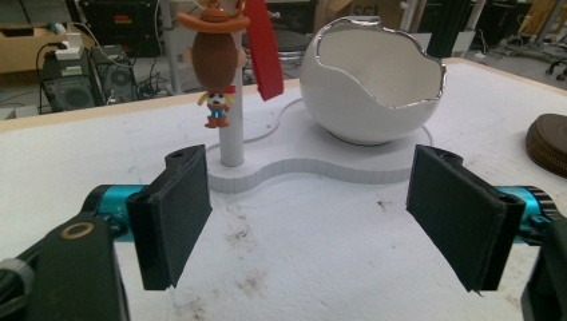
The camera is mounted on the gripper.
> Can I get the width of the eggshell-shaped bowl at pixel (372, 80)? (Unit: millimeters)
It measures about 125 millimetres.
